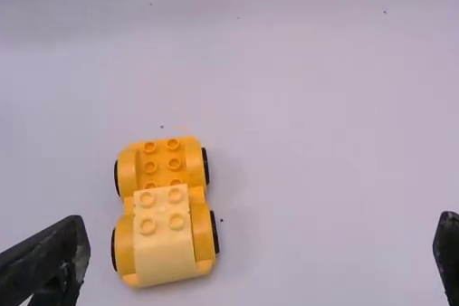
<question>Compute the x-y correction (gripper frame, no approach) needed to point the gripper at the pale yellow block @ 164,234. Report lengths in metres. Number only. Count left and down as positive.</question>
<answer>[0.054, 0.078]</answer>
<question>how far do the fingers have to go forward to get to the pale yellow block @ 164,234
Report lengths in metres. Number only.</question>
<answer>0.075</answer>
